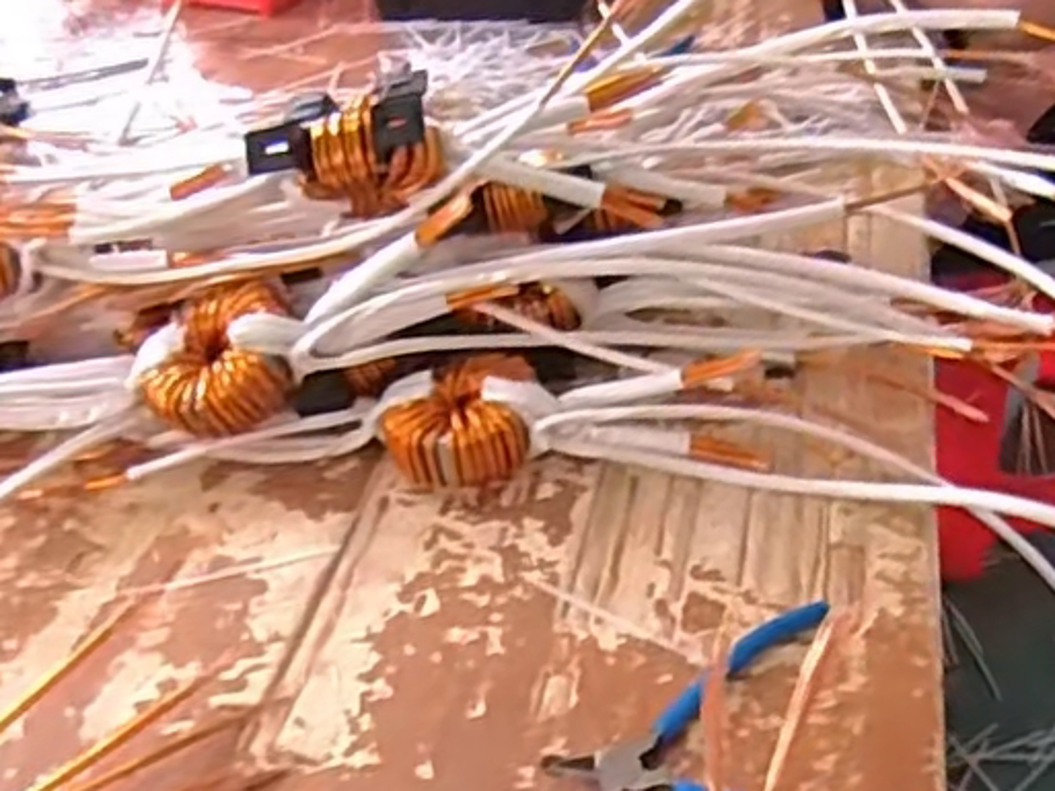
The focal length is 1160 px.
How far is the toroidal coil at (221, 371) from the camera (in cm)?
65.2
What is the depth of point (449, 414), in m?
0.636
